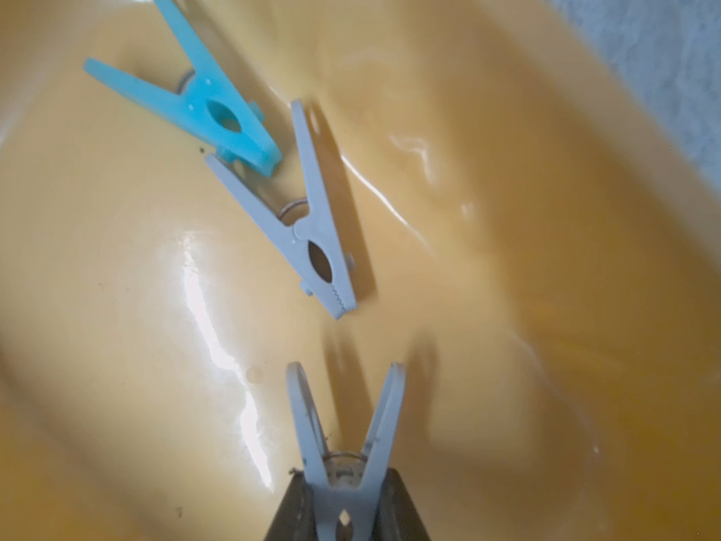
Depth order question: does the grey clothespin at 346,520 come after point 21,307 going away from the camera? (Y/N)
N
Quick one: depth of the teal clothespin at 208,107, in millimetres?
roughly 95 mm
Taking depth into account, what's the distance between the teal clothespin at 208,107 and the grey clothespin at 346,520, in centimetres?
roughly 10.6 cm
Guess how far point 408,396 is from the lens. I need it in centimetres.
roughly 11.1 cm
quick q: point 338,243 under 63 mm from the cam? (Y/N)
N
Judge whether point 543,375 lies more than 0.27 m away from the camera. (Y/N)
N
